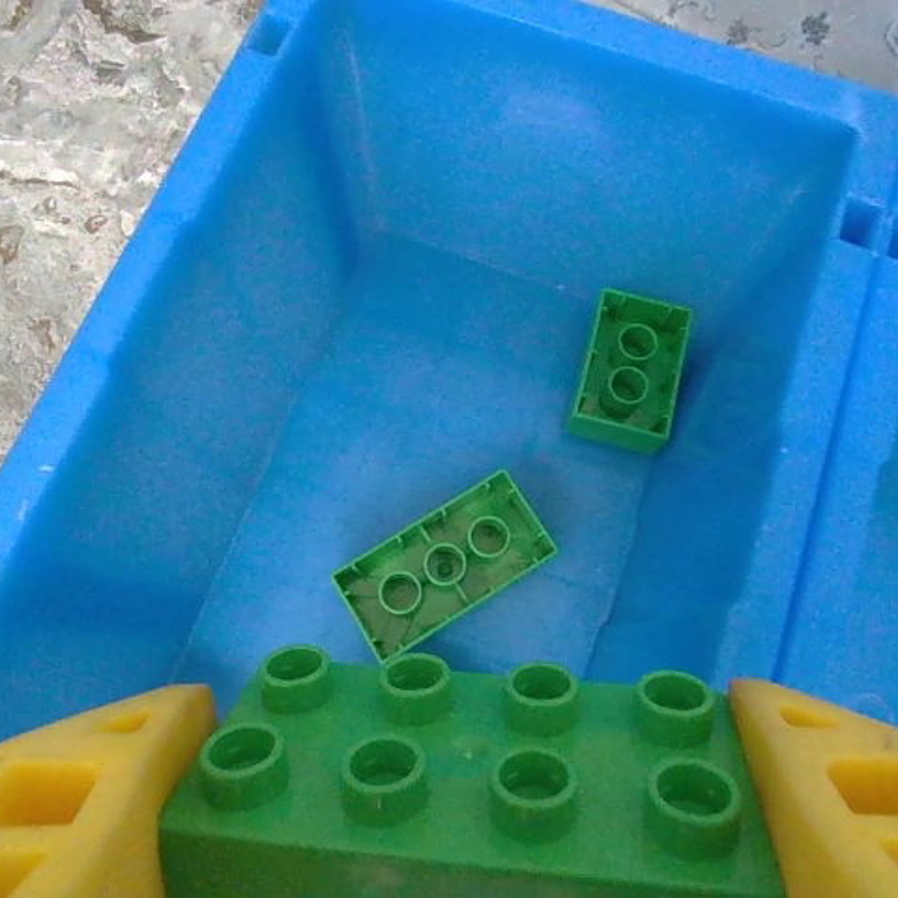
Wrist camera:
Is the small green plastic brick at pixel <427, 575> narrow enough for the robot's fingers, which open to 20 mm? no
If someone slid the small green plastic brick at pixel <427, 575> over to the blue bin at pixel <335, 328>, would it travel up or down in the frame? up
